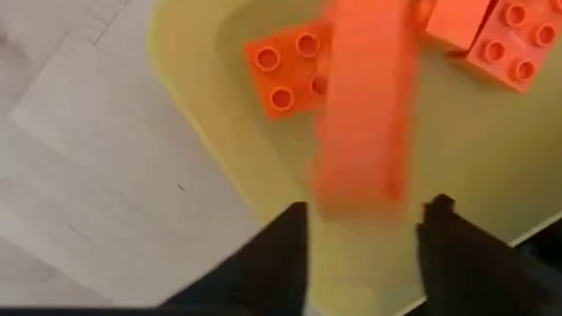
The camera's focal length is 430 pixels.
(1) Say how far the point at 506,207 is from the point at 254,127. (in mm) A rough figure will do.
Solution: 119 mm
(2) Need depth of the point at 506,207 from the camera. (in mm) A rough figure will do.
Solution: 189 mm
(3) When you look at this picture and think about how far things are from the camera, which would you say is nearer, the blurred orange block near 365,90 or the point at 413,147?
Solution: the blurred orange block near 365,90
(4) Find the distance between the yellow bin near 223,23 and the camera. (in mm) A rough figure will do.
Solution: 185 mm
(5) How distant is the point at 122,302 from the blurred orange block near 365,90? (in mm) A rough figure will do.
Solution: 159 mm
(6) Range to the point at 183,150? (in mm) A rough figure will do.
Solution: 198 mm
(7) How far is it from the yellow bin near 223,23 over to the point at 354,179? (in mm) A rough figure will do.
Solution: 98 mm
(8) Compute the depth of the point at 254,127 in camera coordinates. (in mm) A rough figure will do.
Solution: 190 mm
